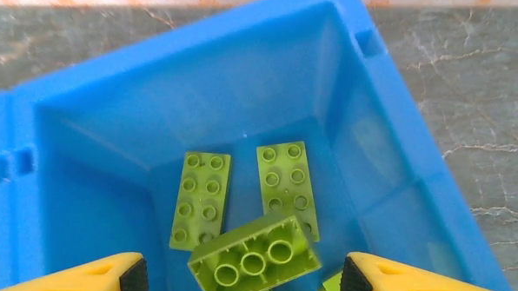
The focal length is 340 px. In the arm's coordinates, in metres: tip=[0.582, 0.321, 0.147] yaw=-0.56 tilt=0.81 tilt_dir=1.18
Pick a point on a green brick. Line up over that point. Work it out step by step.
Green brick: pixel (206, 173)
Going straight down, the gripper lands at: (272, 265)
Error right in the image ≈ -0.044 m
Error up in the image ≈ 0.056 m
Image right, in the arm's axes = (cos(yaw), sin(yaw)) = (cos(-0.56), sin(-0.56)) = (0.847, -0.531)
Image up, in the arm's axes = (-sin(yaw), cos(yaw)) = (0.531, 0.847)
Move = error right × image right + error up × image up = -0.044 × (0.847, -0.531) + 0.056 × (0.531, 0.847) = (-0.008, 0.071) m
Target = tip + move = (0.582, 0.321) + (-0.008, 0.071) = (0.574, 0.392) m
Distance to move = √((-0.008)² + 0.071²) = 0.071 m
Lined up before moving (within 0.02 m)? 0.071 ≥ 0.02, so no
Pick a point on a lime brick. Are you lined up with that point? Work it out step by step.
Lime brick: pixel (285, 180)
Going straight down, the gripper lands at: (272, 265)
Error right in the image ≈ 0.006 m
Error up in the image ≈ 0.050 m
Image right, in the arm's axes = (cos(yaw), sin(yaw)) = (cos(-0.56), sin(-0.56)) = (0.847, -0.531)
Image up, in the arm's axes = (-sin(yaw), cos(yaw)) = (0.531, 0.847)
Move = error right × image right + error up × image up = 0.006 × (0.847, -0.531) + 0.050 × (0.531, 0.847) = (0.032, 0.039) m
Target = tip + move = (0.582, 0.321) + (0.032, 0.039) = (0.614, 0.360) m
Distance to move = √(0.032² + 0.039²) = 0.050 m
Lined up (within 0.02 m)? 0.050 ≥ 0.02, so no
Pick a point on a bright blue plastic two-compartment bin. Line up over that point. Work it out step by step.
Bright blue plastic two-compartment bin: pixel (293, 65)
Going straight down, the gripper lands at: (272, 265)
Error right in the image ≈ 0.016 m
Error up in the image ≈ 0.093 m
Image right, in the arm's axes = (cos(yaw), sin(yaw)) = (cos(-0.56), sin(-0.56)) = (0.847, -0.531)
Image up, in the arm's axes = (-sin(yaw), cos(yaw)) = (0.531, 0.847)
Move = error right × image right + error up × image up = 0.016 × (0.847, -0.531) + 0.093 × (0.531, 0.847) = (0.063, 0.070) m
Target = tip + move = (0.582, 0.321) + (0.063, 0.070) = (0.645, 0.391) m
Distance to move = √(0.063² + 0.070²) = 0.094 m
Lined up before moving (within 0.02 m)? 0.094 ≥ 0.02, so no
